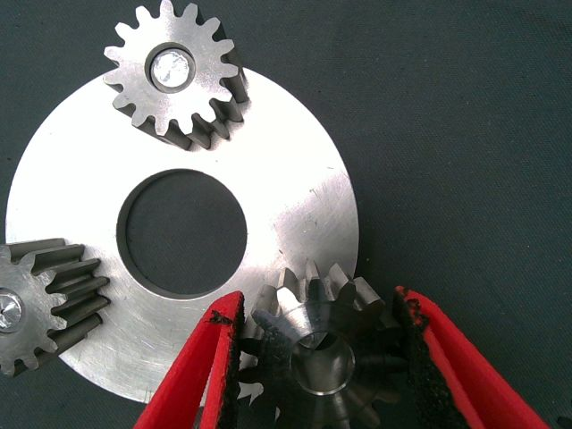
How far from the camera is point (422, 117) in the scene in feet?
0.467

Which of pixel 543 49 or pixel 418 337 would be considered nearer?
pixel 418 337

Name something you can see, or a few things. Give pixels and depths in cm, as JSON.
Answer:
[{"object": "round steel plate", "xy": [294, 206], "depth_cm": 13.4}, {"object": "smaller gear", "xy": [323, 352], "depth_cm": 8.8}]

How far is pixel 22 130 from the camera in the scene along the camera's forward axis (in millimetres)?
139

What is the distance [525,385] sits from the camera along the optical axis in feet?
0.479

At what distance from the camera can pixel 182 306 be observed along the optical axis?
0.135 meters

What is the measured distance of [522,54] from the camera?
0.470ft

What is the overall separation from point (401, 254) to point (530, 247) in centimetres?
5.6

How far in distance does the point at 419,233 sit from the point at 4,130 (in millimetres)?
176

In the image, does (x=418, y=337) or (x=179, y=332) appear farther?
(x=179, y=332)

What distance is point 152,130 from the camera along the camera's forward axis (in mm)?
114

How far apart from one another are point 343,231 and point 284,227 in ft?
0.076

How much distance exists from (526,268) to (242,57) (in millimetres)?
149

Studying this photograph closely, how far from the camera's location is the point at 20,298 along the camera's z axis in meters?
0.108

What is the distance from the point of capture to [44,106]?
139 mm

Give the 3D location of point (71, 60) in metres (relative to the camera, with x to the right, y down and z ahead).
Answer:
(-0.091, -0.061, 0.139)

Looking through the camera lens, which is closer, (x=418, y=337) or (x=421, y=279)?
(x=418, y=337)

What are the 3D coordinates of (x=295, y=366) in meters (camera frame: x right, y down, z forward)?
(0.001, 0.038, 0.082)
